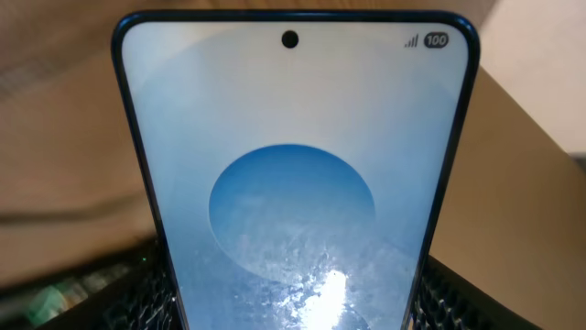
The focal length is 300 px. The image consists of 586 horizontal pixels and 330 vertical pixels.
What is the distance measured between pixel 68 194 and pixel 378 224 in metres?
0.285

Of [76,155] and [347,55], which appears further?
[76,155]

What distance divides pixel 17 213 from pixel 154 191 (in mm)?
248

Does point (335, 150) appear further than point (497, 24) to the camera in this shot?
No

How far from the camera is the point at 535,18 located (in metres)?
0.516

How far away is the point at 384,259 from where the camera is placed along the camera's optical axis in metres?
0.083

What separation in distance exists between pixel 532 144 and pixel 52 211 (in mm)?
971

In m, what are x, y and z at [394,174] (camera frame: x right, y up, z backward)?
(0.024, -0.002, -0.072)

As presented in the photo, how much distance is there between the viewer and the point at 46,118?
6.97 inches

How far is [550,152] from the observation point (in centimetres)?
74.5

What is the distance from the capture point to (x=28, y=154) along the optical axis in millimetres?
192

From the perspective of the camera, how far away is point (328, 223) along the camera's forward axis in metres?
0.079

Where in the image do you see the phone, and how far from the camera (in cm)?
[293,183], 7.4 cm

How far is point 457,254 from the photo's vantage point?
815 millimetres

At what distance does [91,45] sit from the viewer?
6.09 inches

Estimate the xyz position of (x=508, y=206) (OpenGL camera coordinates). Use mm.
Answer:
(560, -108, -773)

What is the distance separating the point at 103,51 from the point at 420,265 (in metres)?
0.186

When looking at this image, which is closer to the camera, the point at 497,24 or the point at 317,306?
the point at 317,306
